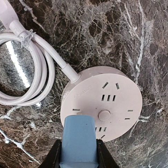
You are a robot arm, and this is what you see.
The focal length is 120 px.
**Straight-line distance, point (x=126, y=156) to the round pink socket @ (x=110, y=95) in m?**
0.199 meters

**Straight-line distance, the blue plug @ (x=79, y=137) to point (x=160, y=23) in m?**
0.168 meters

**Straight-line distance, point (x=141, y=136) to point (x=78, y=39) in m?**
0.211 meters

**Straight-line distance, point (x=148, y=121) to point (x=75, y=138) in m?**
0.168 meters

